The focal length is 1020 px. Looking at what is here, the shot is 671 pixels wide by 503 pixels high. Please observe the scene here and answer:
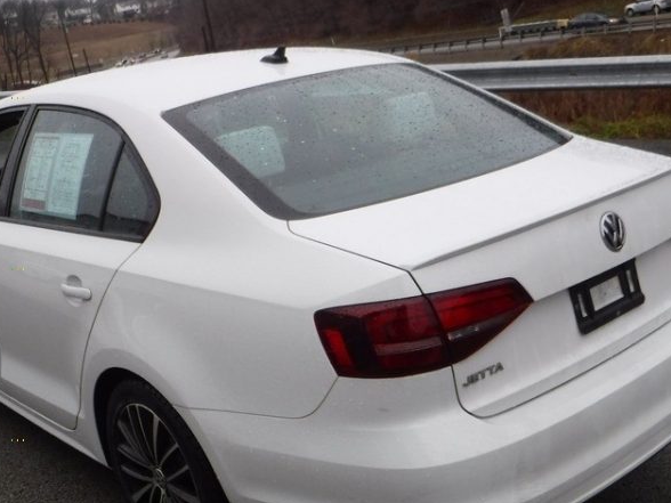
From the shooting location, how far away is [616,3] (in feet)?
237

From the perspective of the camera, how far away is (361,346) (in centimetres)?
255

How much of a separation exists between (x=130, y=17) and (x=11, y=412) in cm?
1626

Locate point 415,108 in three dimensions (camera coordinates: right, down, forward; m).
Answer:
(0.28, -0.50, 3.63)

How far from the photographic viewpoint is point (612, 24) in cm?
5331

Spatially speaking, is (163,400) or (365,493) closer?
(365,493)

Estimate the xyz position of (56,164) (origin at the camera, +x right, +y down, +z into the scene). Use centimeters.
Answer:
(-106, -33, 387)

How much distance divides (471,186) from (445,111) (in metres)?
0.69

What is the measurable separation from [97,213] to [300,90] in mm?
831

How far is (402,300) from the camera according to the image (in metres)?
2.53

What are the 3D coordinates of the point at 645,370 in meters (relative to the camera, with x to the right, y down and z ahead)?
(0.88, 0.34, 2.90)

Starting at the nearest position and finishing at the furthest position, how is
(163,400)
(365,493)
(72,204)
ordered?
1. (365,493)
2. (163,400)
3. (72,204)

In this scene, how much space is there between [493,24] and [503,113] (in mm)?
75772

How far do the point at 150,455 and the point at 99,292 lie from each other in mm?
557

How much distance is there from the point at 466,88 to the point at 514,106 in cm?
20

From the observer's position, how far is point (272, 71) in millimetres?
3776

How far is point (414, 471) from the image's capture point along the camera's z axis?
2.53 metres

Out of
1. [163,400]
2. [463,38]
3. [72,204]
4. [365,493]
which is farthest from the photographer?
[463,38]

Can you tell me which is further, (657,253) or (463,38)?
(463,38)

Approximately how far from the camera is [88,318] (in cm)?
339

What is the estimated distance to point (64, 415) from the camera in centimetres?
376

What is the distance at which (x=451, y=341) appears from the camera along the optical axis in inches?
100

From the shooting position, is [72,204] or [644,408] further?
[72,204]
